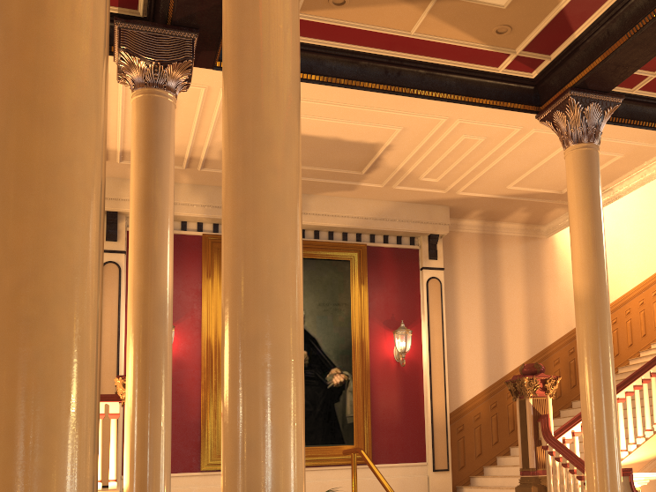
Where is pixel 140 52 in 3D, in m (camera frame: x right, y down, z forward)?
(-1.52, -1.54, 6.71)

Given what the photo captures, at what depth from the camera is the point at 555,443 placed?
313 inches

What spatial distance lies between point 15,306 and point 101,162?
56 cm

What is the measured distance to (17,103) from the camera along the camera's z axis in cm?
234

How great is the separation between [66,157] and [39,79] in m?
0.23

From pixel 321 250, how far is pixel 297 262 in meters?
8.66

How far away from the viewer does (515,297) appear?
13055 millimetres

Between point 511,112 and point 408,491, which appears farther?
point 408,491

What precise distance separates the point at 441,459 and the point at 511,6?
23.0 ft

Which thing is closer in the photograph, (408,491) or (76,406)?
(76,406)

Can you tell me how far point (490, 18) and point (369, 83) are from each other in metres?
1.33

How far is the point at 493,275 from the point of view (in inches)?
514

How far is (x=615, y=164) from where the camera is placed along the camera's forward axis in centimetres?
1085

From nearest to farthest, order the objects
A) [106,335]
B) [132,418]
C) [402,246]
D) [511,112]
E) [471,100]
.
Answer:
[132,418] < [471,100] < [511,112] < [106,335] < [402,246]

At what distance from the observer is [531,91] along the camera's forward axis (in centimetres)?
835

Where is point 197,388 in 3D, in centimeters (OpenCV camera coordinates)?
(-184, 204, 1101)

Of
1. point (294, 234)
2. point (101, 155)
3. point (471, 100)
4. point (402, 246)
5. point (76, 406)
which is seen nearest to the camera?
point (76, 406)

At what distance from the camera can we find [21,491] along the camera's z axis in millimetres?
2040

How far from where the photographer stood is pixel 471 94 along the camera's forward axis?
322 inches

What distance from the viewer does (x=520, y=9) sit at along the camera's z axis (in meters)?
7.10

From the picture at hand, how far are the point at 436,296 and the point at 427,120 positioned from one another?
12.0ft

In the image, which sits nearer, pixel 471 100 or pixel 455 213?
pixel 471 100

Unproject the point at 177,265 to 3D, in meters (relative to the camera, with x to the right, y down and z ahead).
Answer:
(-2.15, 0.31, 11.44)
